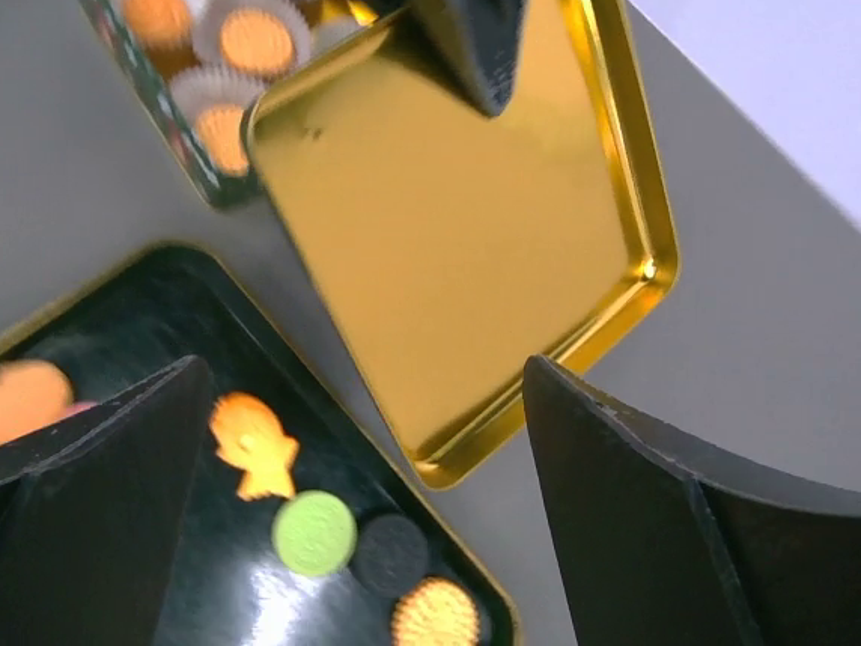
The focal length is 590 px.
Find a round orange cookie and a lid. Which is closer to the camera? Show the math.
Round orange cookie: at (256, 44), depth ~ 36.7 cm
Lid: at (471, 243), depth ~ 25.2 cm
Compare the depths: 25.2 < 36.7
Closer to the camera: lid
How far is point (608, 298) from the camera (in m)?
0.31
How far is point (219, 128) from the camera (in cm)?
35.4
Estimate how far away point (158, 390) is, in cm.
11.5
